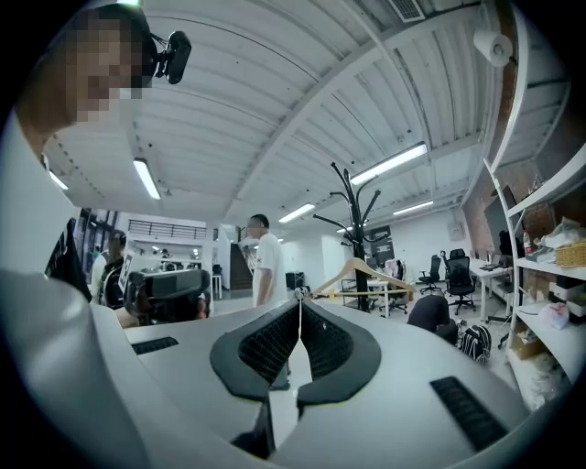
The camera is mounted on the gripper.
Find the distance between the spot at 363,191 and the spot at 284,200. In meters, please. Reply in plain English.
The distance is about 1.95 metres.
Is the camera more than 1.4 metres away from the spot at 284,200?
Yes.
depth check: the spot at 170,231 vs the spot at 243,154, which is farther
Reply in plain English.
The spot at 170,231, it's more distant.
